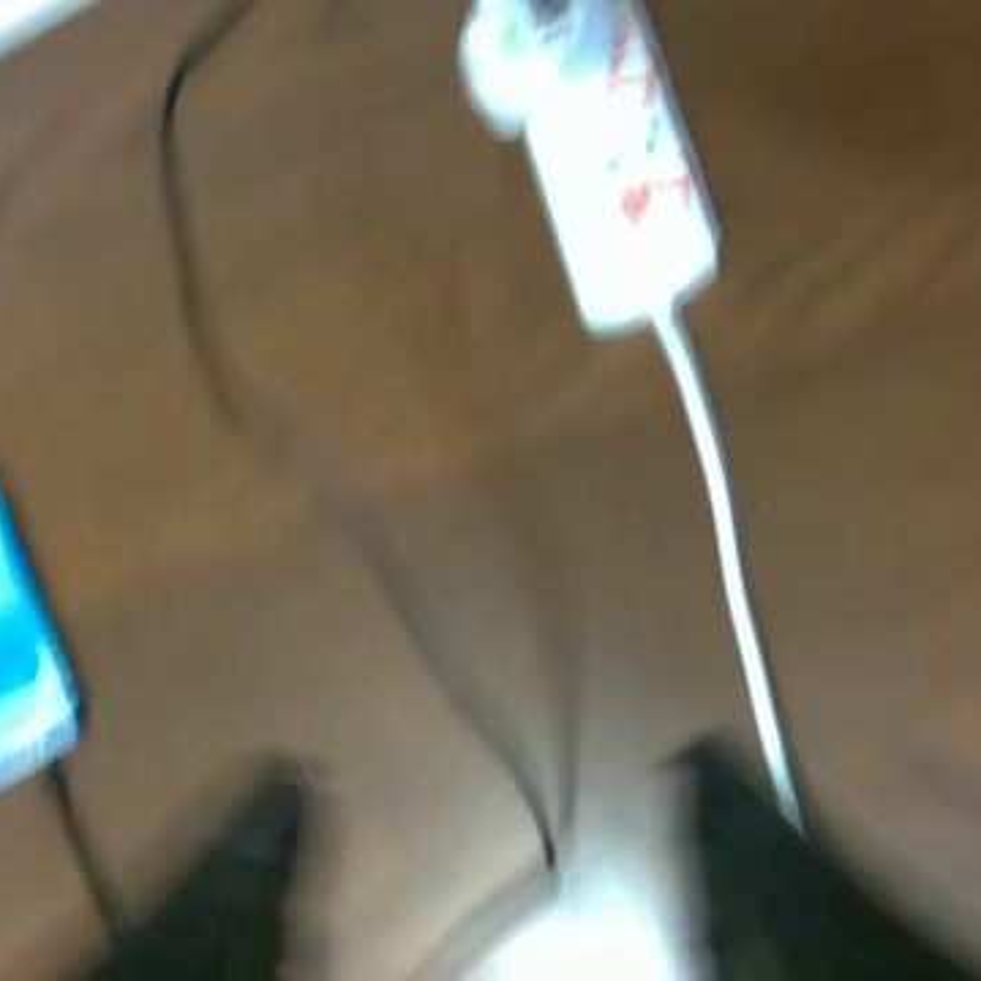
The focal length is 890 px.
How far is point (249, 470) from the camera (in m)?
0.472
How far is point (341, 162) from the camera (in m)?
0.470
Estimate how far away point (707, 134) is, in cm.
41.6
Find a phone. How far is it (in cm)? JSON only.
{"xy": [14, 682], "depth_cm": 49.6}
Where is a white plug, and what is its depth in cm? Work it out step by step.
Location: (559, 55)
Opposite edges: (536, 176), (673, 108)
Span in the image = √((673 − 536)² + (176 − 108)²) = 153 px
Physical span ≈ 6.8 cm
Distance = focal length × physical span ÷ span in the image = 890 × 6.8 ÷ 153 = 39.6 cm
